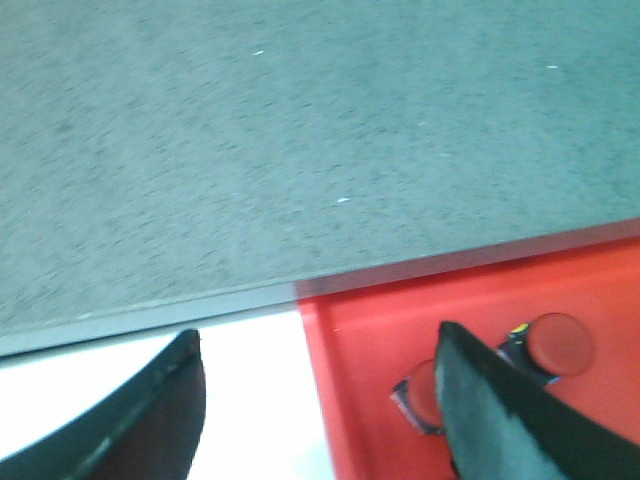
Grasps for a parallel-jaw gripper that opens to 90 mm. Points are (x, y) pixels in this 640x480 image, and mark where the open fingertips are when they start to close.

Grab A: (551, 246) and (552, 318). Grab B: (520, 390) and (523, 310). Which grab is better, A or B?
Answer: B

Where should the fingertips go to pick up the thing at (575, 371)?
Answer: [[514, 312], [574, 397]]

